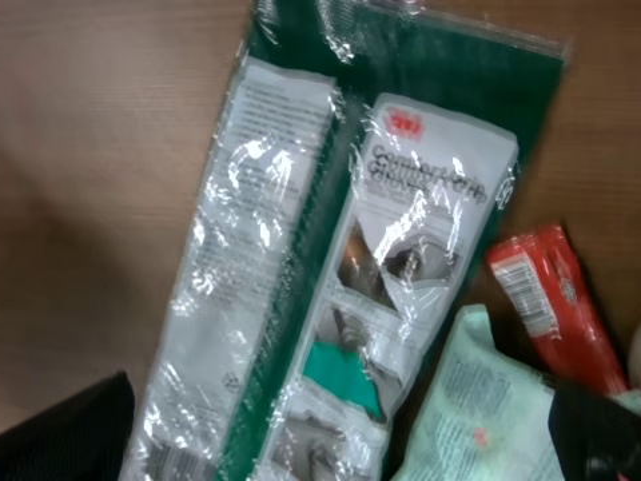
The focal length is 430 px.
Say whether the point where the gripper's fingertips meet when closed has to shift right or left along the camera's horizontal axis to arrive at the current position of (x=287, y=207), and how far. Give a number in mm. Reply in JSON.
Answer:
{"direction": "left", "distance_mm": 20}

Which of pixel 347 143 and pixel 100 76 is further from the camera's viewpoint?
pixel 100 76

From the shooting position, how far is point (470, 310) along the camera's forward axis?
17.6 centimetres

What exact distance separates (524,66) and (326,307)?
0.443 feet

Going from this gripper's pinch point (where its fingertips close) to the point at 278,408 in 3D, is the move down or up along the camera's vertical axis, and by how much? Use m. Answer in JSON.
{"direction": "down", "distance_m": 0.049}

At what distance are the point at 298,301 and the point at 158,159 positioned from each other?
105mm

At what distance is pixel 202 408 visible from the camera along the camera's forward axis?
23.9cm

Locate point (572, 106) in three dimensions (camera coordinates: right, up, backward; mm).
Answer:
(107, 57, -177)

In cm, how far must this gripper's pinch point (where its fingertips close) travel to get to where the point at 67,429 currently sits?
5.1

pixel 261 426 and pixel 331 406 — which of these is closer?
pixel 331 406

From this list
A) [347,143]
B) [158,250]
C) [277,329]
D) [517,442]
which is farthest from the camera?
[158,250]

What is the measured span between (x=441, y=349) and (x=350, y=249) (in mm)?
58

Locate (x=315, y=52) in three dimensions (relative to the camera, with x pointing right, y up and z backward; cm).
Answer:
(-0.2, 8.5, -19.7)

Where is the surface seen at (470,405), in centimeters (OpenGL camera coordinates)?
(6.0, -6.6, -17.0)

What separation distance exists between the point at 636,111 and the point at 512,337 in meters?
0.109

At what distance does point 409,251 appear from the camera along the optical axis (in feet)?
0.597

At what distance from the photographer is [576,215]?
181 millimetres

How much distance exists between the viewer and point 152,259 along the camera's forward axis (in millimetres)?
237

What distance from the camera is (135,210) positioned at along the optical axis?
23.6cm

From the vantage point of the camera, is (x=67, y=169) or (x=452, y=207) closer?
(x=452, y=207)

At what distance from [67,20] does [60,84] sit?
33 mm

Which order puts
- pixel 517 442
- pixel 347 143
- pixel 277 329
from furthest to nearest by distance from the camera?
pixel 277 329 → pixel 347 143 → pixel 517 442

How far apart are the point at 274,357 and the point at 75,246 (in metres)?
0.131

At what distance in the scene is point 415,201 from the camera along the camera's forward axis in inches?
7.11

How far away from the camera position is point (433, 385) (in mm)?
182

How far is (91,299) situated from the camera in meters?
0.250

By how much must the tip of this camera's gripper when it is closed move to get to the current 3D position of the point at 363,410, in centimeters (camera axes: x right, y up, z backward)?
(1.5, -4.1, -9.8)
